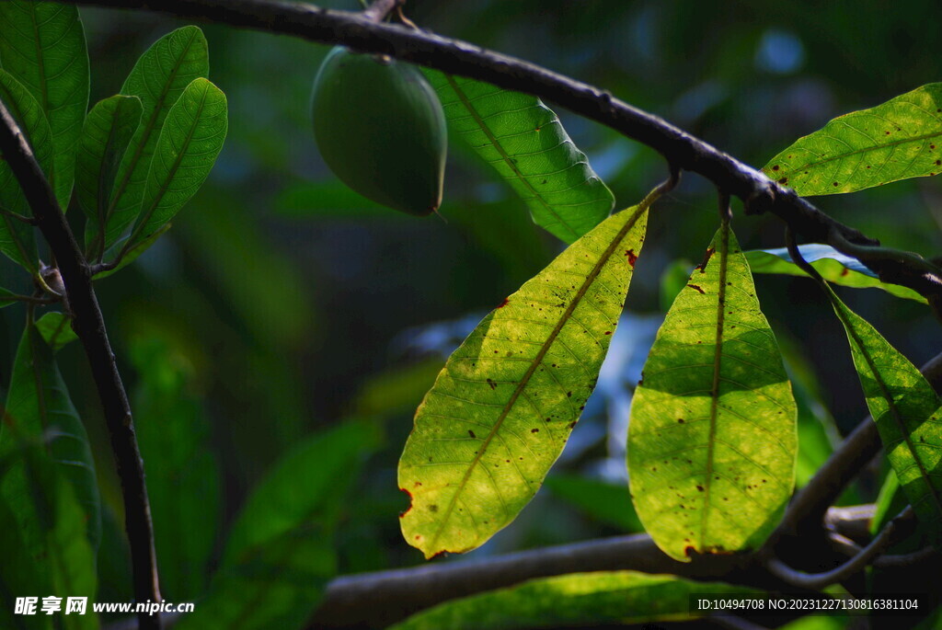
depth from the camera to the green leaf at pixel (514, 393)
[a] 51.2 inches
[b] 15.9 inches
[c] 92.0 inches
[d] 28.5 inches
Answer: b
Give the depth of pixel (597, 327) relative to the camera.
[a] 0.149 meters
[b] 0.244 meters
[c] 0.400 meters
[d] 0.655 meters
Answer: c
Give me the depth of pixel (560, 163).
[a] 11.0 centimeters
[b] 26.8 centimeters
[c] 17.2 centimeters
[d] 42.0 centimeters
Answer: d
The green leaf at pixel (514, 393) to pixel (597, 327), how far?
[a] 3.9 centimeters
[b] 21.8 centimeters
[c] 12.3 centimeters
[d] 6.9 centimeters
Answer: a
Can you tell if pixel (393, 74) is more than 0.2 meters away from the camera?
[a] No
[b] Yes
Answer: b
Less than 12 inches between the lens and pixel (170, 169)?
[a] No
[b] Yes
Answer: a
